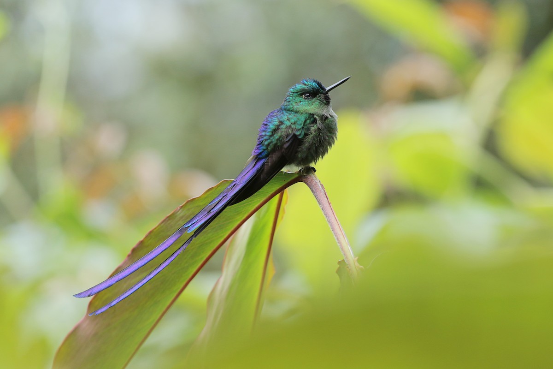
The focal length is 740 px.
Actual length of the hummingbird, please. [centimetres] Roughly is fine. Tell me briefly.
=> 18 cm end to end.
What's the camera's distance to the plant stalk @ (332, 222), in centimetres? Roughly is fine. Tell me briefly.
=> I'd say 32 cm.
